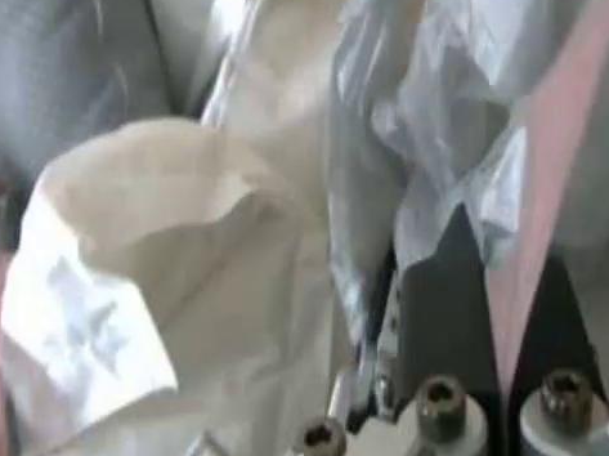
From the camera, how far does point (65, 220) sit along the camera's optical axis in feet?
1.425

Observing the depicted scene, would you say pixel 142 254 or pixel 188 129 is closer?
pixel 142 254

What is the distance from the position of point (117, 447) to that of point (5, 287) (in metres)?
0.126

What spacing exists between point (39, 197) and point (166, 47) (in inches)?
14.26

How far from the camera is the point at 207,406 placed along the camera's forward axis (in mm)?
534

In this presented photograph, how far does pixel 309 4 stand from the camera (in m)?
0.672

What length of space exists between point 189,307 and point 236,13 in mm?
280

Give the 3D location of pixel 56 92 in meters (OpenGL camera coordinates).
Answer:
(-0.250, 0.107, -0.701)

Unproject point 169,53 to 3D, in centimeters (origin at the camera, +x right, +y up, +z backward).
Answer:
(-15.6, 15.7, -78.2)

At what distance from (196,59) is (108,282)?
0.377m

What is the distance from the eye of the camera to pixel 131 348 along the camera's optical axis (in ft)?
1.536

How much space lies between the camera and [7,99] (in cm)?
73.6

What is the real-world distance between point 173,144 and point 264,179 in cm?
7.2

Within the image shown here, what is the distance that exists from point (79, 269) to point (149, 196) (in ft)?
0.209

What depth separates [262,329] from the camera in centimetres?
54.8

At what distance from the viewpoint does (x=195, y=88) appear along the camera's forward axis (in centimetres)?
79.0

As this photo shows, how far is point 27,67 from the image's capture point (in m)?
0.709

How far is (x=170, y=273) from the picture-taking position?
1.607 ft

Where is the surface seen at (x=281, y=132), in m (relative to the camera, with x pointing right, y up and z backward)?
(-0.020, 0.072, -0.634)
